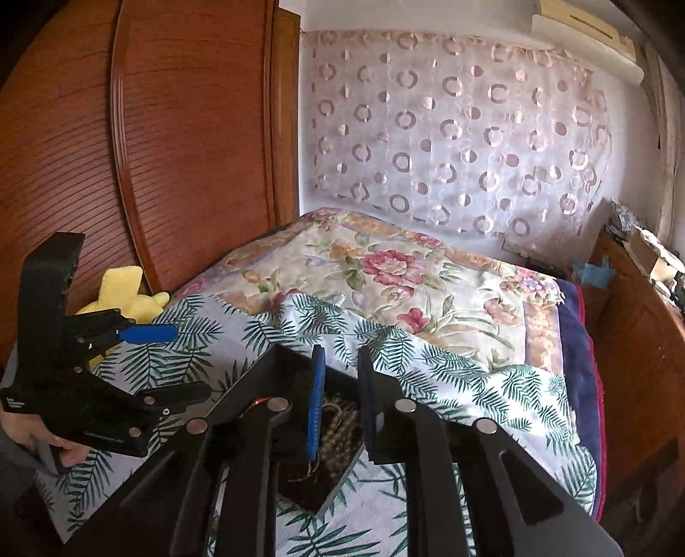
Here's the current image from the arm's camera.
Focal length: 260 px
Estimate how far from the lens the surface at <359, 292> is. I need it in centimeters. 87.5 cm.
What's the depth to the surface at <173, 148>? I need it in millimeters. 677 mm.
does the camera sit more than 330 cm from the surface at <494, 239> No.
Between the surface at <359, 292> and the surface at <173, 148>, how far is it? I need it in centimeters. 83.0 cm.
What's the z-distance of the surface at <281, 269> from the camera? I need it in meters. 0.930 m.
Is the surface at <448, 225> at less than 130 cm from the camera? No.
